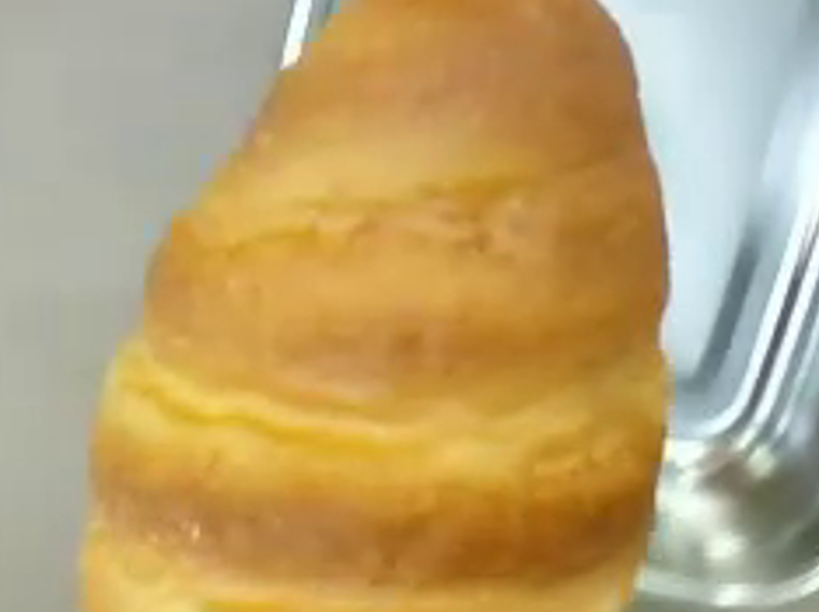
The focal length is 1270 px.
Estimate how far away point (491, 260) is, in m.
0.093
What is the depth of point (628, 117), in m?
0.099
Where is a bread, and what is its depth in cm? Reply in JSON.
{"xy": [372, 466], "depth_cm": 9.5}
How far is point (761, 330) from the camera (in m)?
0.260
